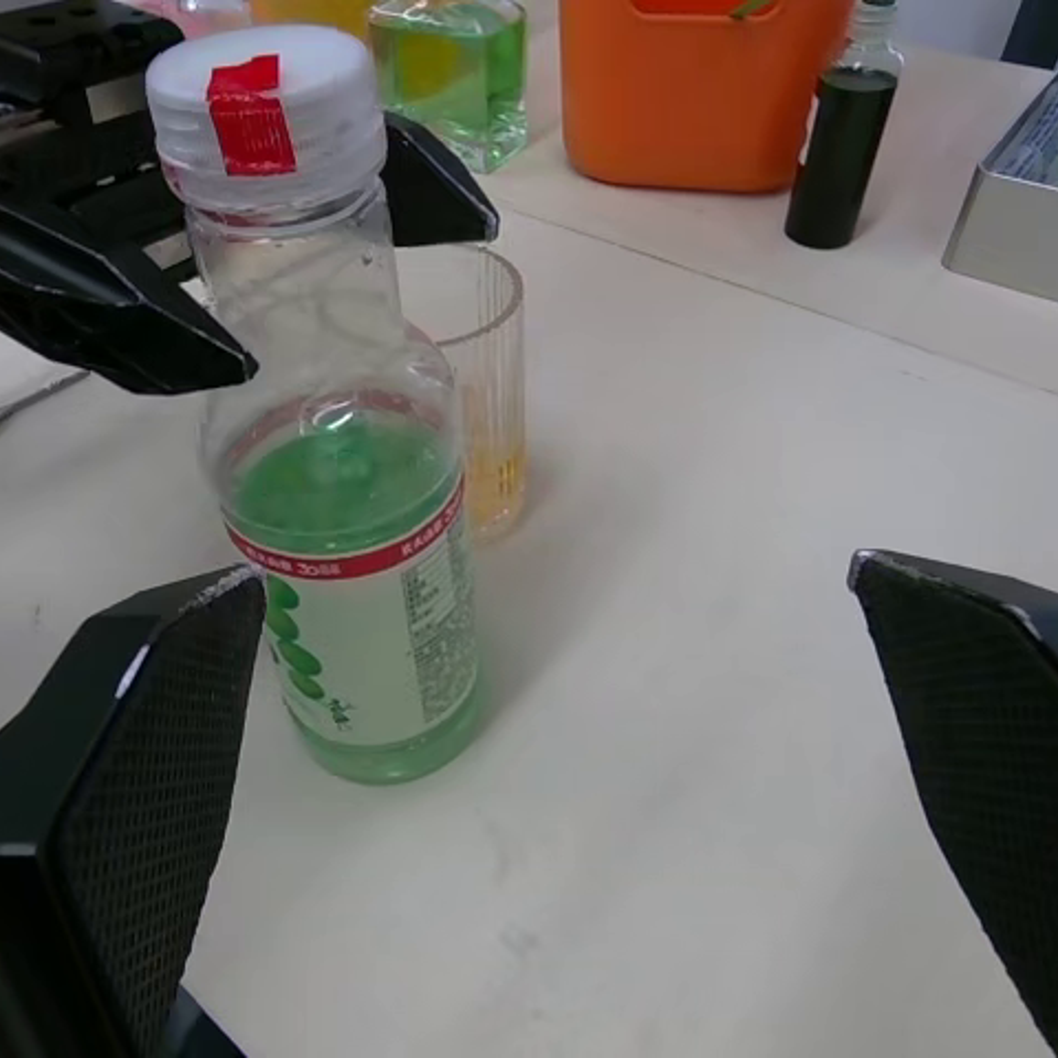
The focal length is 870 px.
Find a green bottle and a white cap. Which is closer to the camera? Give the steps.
Green bottle: pixel (450, 56), depth ≈ 51.4 cm
White cap: pixel (270, 122), depth ≈ 13.5 cm
Depths: 13.5 < 51.4
Closer: white cap
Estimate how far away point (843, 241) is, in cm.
46.7
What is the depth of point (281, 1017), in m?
0.215
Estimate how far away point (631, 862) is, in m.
0.240
